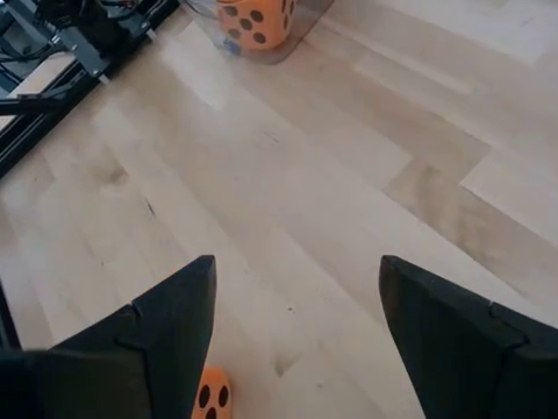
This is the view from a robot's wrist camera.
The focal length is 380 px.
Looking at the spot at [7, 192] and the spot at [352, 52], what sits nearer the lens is the spot at [352, 52].
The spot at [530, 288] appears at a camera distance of 29.4cm.
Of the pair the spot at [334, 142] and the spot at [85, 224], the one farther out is the spot at [85, 224].
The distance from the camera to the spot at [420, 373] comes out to 8.6cm.
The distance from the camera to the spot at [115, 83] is 59.1cm.
